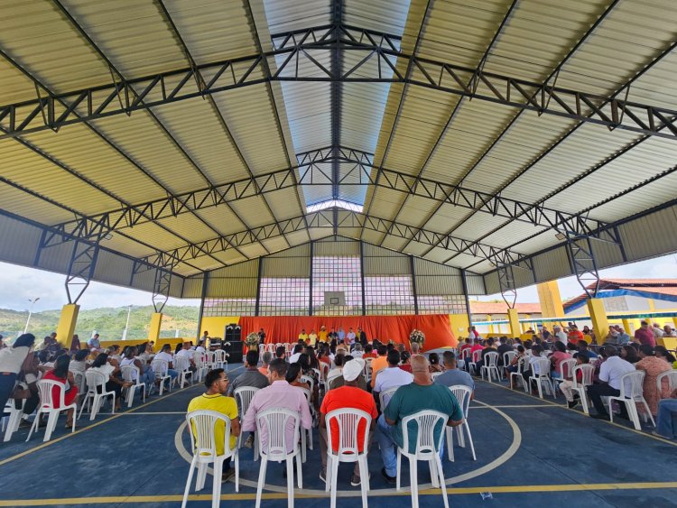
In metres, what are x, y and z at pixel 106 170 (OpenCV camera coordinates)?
(-6.33, -2.29, 7.86)

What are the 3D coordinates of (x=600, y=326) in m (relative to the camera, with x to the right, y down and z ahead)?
(9.06, 2.50, 9.97)

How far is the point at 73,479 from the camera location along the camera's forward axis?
2959 mm

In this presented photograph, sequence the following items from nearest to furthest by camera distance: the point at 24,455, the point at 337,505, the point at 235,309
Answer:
the point at 337,505
the point at 24,455
the point at 235,309

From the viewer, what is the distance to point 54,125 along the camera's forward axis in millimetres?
5133

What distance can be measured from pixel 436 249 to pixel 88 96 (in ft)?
51.7

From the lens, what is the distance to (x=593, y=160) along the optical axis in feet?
25.0

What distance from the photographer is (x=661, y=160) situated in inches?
281

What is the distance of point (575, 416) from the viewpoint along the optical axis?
15.7 ft

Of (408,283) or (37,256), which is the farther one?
(408,283)

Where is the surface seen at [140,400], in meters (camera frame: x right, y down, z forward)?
(-4.36, 3.22, 6.35)

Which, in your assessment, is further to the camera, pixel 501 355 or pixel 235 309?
pixel 235 309

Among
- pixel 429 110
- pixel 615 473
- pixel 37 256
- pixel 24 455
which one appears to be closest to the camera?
pixel 615 473

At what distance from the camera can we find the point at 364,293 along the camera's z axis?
1792 cm

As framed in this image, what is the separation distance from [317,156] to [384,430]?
10443mm

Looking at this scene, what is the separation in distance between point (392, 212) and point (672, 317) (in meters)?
10.7

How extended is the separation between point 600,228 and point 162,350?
15.2 m

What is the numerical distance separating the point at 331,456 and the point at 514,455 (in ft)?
7.92

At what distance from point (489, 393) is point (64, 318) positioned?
12.7 meters

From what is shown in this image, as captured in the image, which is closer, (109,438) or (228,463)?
(228,463)

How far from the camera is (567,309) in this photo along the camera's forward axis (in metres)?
23.3

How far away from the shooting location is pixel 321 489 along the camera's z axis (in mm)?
2744

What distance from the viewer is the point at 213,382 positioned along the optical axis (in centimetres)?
262
